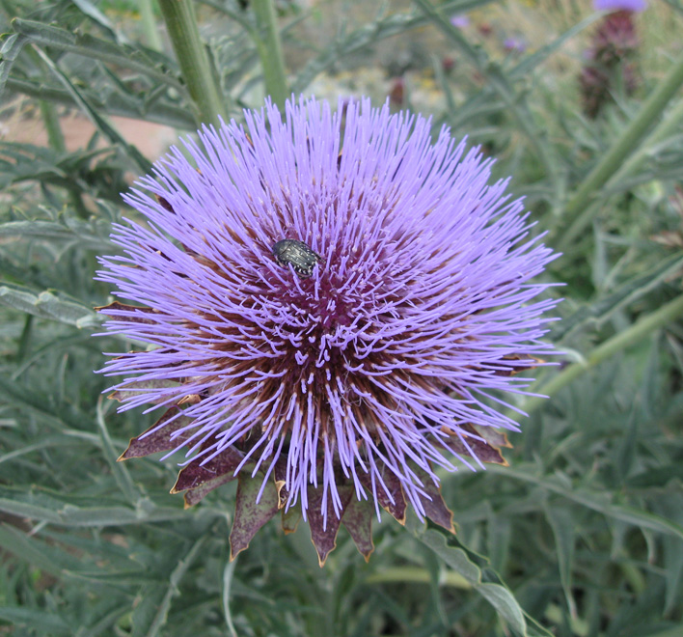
I'd like to know the width of the purple floret at (341, 322). Use inches. Use a full sentence.
The width of the purple floret at (341, 322) is 3.7 inches.

Estimate depth: the purple floret at (341, 322). Use inches. Use a full sentence.
The estimated depth of the purple floret at (341, 322) from the camera is 7.1 inches.

